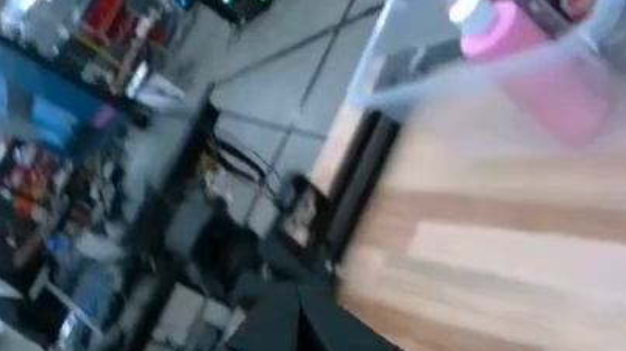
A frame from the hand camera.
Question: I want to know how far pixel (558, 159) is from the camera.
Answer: 19.2 in

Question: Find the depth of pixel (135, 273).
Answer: 43.9 in

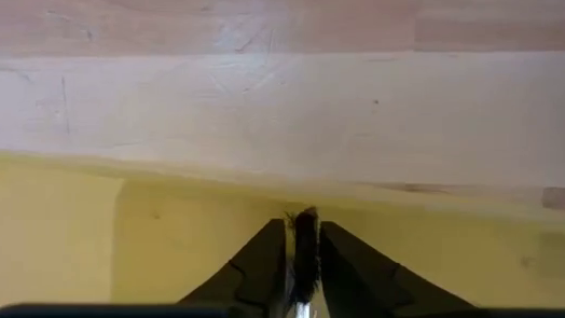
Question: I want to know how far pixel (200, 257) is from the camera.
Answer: 5.1 in

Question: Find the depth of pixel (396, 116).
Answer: 4.7 in

